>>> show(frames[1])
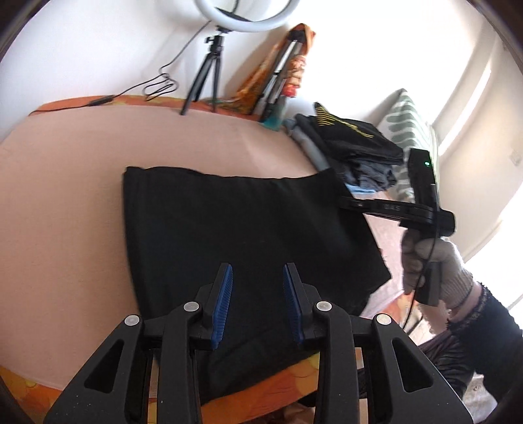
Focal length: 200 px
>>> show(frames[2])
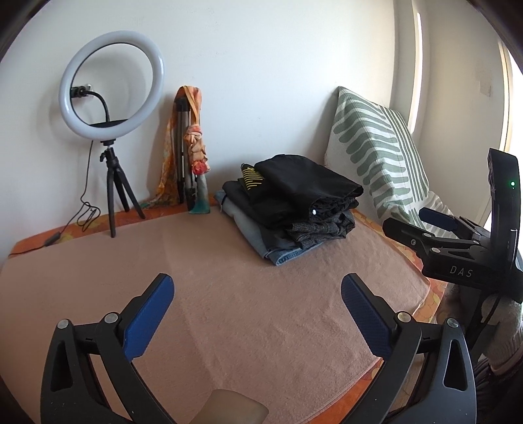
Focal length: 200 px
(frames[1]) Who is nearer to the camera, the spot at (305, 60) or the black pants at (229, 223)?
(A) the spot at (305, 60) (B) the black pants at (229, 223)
B
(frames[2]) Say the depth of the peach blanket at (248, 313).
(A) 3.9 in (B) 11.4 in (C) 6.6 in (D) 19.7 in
B
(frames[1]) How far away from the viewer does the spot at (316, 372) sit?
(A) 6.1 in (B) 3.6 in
A
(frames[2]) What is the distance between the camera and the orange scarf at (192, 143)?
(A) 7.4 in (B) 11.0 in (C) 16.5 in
C
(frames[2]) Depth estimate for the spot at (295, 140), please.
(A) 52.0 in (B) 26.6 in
B
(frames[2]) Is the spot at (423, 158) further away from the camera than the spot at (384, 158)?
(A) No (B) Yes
B
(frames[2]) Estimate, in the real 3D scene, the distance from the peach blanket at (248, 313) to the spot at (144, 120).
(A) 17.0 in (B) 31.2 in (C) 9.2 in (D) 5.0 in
A
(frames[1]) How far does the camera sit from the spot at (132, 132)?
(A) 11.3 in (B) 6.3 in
A
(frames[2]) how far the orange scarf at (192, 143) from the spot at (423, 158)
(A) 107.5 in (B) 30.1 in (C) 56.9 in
C
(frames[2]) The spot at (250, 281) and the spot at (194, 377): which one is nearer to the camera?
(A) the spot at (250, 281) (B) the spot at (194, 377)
B
